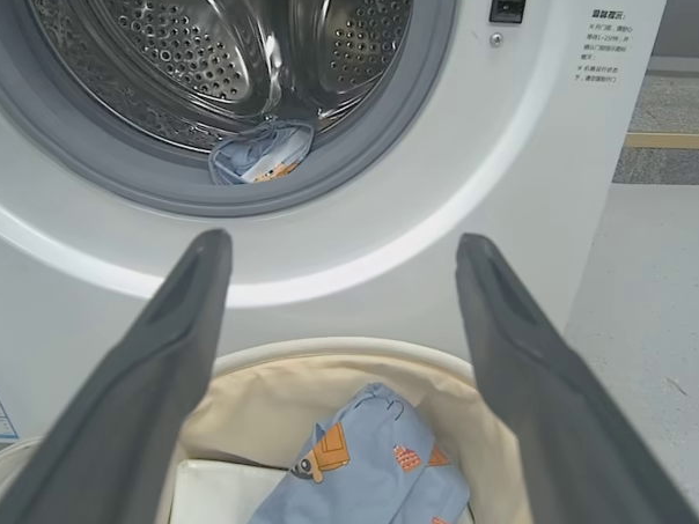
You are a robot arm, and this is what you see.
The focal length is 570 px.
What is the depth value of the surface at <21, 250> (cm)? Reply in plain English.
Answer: The camera is 46.2 cm from the surface at <21, 250>.
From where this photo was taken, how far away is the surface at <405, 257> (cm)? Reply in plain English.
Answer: The surface at <405, 257> sits about 46.6 cm away.
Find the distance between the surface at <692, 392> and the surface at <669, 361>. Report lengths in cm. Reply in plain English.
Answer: Estimated: 5.4 cm.
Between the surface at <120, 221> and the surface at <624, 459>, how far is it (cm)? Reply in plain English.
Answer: Approximately 46.4 cm.
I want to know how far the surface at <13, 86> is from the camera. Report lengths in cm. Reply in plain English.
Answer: I'd estimate 39.6 cm.
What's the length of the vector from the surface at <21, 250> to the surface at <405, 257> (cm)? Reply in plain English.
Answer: Straight line: 31.1 cm.
